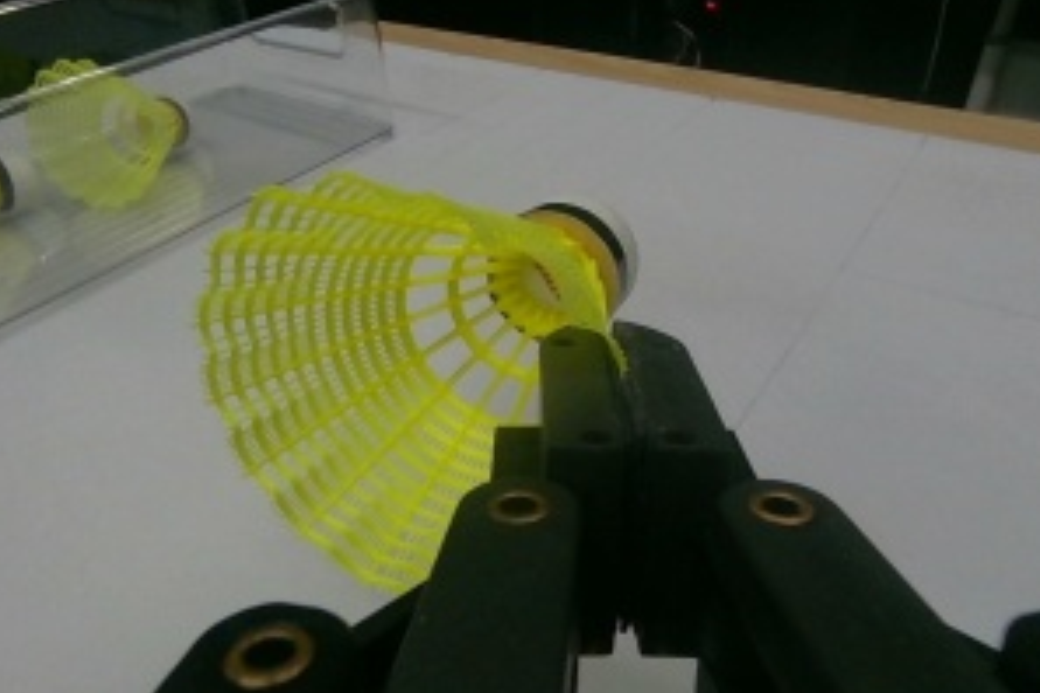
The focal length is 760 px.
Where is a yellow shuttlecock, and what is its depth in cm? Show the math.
Location: (106, 131)
Opposite edges: (28, 103), (158, 165)
Size in the image = sqrt((158 - 28)^2 + (165 - 103)^2) = 144 px
Actual size: about 5.2 cm
Distance from the camera = focal length * actual size / size in the image = 760 * 5.2 / 144 = 27.4 cm
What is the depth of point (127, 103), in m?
0.288
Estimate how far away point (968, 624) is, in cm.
17.8
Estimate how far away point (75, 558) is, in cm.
20.2
